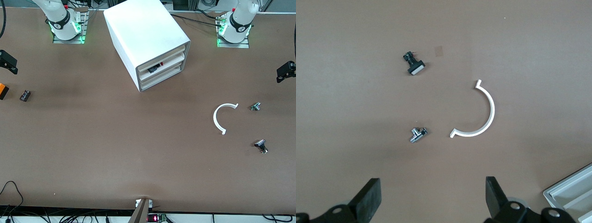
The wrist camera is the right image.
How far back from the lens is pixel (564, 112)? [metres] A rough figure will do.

About 0.55 metres from the camera.

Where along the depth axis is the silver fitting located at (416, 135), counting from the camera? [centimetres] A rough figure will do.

Roughly 55 centimetres.

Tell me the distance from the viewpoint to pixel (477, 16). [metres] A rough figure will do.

Estimated at 0.52 metres.

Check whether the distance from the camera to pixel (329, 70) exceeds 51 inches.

No

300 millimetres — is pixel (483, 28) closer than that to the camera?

No

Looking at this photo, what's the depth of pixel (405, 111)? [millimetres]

The depth is 561 millimetres.

